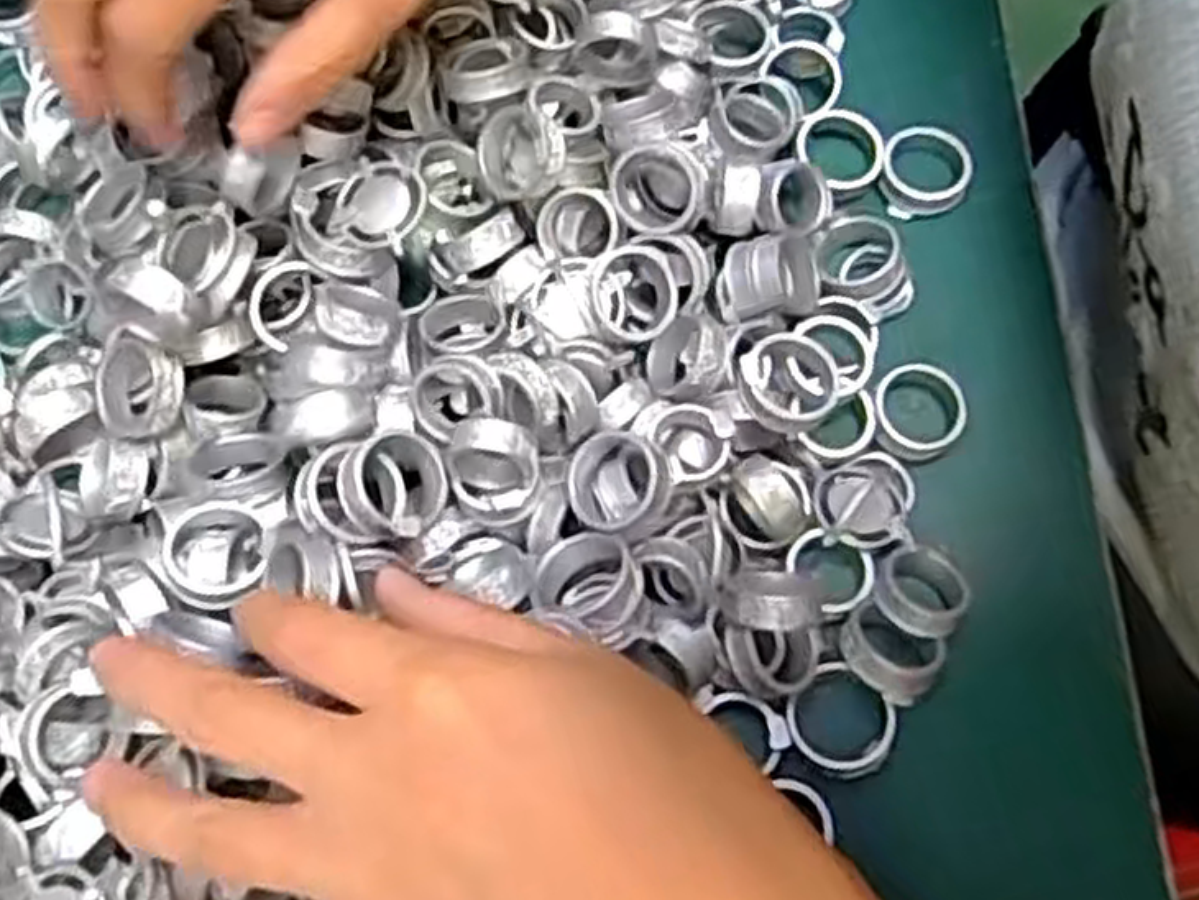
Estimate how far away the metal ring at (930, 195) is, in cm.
38.6
